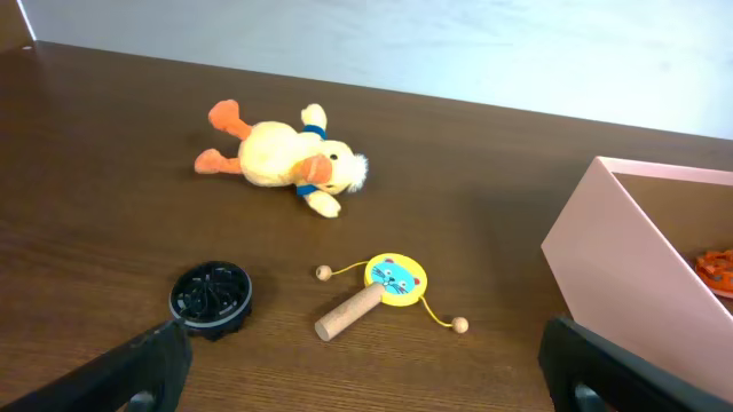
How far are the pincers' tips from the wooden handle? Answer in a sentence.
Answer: The wooden handle is 16.1cm away.
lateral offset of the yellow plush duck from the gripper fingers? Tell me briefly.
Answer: 7.3cm left, more or less.
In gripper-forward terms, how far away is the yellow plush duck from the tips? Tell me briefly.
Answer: About 25.1cm along the axis.
